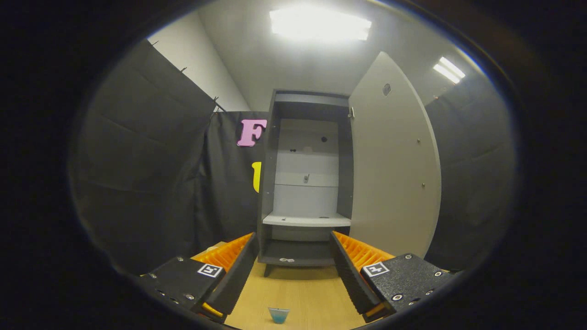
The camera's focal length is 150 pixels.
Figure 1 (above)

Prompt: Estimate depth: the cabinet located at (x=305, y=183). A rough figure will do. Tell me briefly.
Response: The depth is 0.79 m.

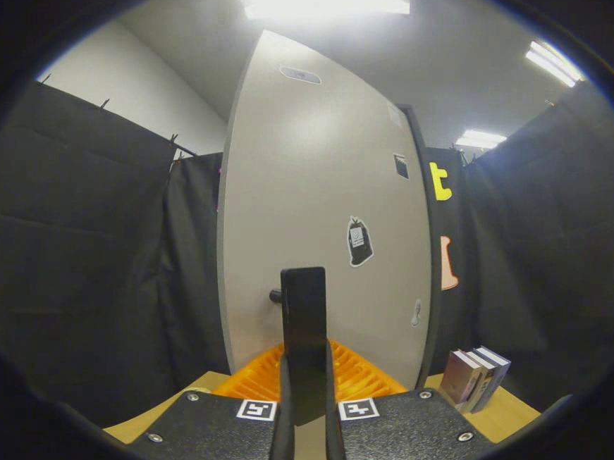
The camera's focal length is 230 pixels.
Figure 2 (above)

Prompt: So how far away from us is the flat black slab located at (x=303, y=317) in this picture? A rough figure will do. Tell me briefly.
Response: 0.12 m or so.

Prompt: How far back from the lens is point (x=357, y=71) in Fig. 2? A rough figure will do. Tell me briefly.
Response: The depth is 1.41 m.

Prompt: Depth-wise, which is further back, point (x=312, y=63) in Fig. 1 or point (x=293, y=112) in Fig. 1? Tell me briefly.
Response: It would be point (x=312, y=63) in Fig. 1.

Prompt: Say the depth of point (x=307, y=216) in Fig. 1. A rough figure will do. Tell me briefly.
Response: The depth is 0.65 m.

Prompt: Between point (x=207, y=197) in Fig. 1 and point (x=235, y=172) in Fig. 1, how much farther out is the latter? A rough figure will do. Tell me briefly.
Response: 0.14 m, approximately.

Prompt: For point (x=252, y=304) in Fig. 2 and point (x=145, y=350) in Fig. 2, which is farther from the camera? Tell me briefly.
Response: Point (x=145, y=350) in Fig. 2 lies farther out.

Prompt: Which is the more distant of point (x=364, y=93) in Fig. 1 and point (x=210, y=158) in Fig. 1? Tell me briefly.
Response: Point (x=210, y=158) in Fig. 1 is the farther one.

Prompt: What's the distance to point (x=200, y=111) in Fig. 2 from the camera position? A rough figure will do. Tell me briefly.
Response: 1.70 m.

